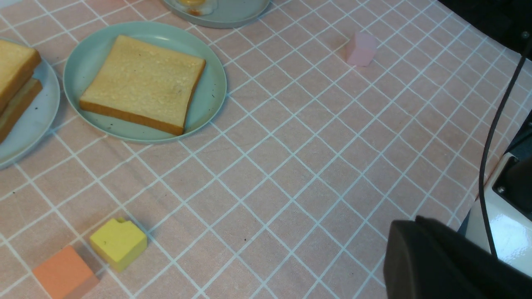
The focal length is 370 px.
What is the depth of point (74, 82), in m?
0.477
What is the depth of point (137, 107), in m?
0.447
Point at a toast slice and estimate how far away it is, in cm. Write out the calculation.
Location: (141, 89)
Edge pixels: (99, 71), (191, 98)
Apparent span = √((191 - 99)² + (98 - 71)²) = 96 px
True span ≈ 11.3 cm
Depth = focal length · true span / apparent span = 370 · 11.3 / 96 = 43.6 cm
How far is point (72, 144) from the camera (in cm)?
43.5
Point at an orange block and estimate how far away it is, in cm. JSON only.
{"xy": [67, 278], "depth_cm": 32.4}
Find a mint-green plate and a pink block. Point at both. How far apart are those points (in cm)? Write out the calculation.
Mint-green plate: at (163, 35), depth ≈ 55.6 cm
Pink block: at (360, 48), depth ≈ 62.5 cm
Gap in the image plane ≈ 30.8 cm
Depth gap = 62.5 - 55.6 = 6.9 cm
Total distance = √(gap in the image plane² + depth gap²) = √(30.8² + 6.9²) = 31.6 cm
